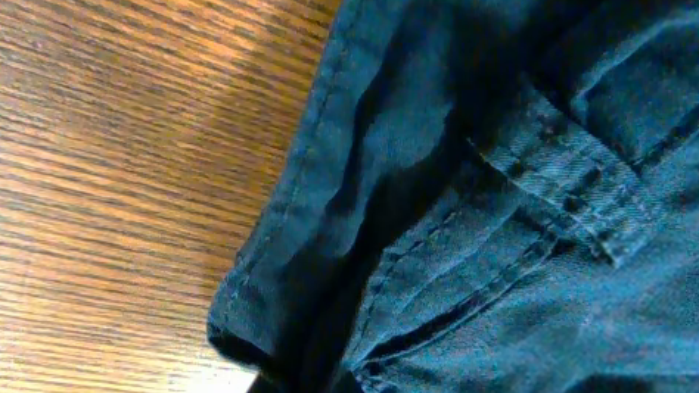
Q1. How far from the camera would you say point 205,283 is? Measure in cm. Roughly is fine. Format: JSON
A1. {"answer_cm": 8}

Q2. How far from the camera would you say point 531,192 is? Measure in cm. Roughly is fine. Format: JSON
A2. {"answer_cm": 9}

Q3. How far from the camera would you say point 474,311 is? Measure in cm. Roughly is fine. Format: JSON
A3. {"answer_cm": 10}

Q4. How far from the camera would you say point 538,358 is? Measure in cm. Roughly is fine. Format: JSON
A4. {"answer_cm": 11}

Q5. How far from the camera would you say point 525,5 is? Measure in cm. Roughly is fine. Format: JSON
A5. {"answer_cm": 8}

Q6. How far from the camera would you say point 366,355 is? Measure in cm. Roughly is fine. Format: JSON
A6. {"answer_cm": 10}

